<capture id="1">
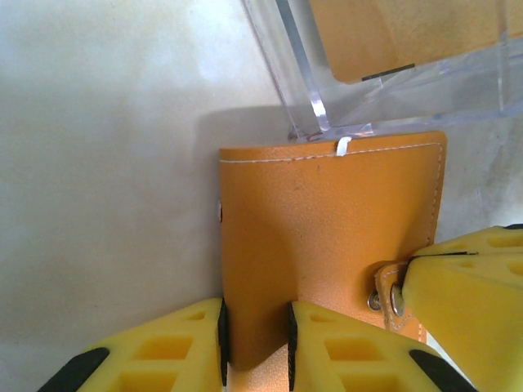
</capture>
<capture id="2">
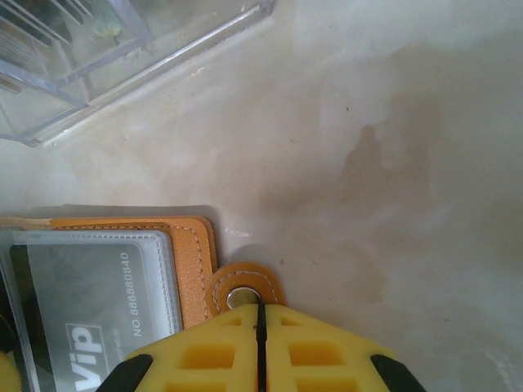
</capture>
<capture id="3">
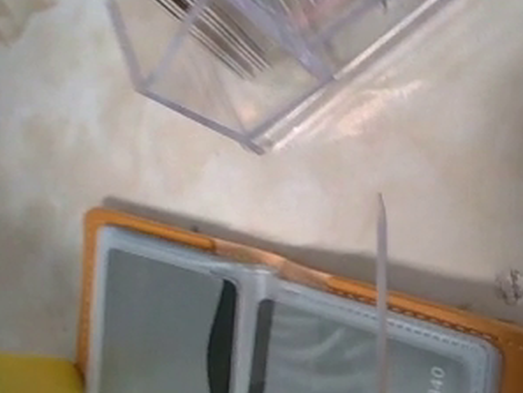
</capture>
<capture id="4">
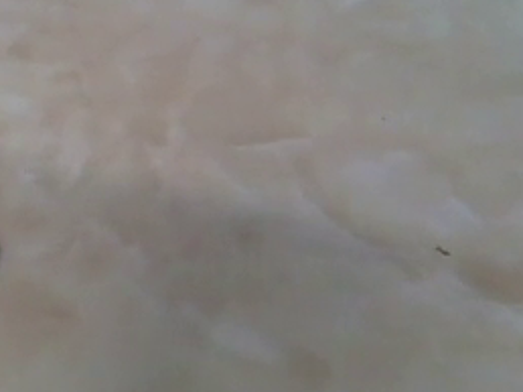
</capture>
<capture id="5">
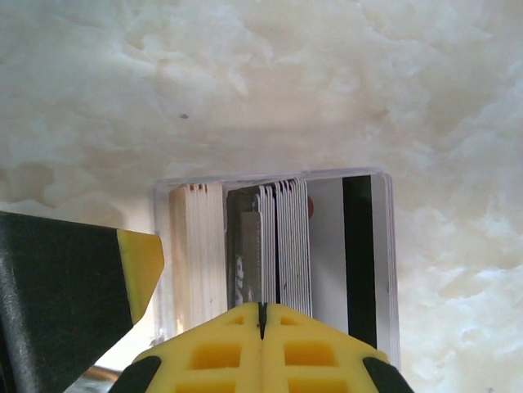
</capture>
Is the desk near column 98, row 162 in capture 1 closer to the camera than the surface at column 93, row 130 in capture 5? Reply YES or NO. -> YES
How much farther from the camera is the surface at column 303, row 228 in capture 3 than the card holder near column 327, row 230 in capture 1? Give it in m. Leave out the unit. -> 0.083
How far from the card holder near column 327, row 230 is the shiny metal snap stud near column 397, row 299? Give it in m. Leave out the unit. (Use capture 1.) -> 0.038
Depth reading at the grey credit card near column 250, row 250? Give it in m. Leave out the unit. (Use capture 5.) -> 0.128
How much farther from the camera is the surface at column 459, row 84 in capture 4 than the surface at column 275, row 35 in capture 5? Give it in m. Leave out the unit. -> 0.050
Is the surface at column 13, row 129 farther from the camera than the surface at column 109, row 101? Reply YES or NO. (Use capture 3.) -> YES
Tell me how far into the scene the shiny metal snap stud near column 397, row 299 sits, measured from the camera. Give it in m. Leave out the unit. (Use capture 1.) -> 0.102
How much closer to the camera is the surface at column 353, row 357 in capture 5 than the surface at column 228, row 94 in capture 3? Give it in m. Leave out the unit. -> 0.126
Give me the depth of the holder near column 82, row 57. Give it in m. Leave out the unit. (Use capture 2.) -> 0.099
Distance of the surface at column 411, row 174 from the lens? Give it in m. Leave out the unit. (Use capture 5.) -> 0.192
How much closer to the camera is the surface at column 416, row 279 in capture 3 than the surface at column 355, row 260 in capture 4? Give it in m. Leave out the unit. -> 0.074
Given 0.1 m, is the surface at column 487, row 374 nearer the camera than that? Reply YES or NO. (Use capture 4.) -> NO
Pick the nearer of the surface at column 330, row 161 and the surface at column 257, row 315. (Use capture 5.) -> surface at column 257, row 315
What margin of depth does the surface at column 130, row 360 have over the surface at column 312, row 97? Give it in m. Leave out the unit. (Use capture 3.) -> 0.035
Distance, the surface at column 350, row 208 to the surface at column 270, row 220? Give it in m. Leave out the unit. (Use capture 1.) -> 0.024
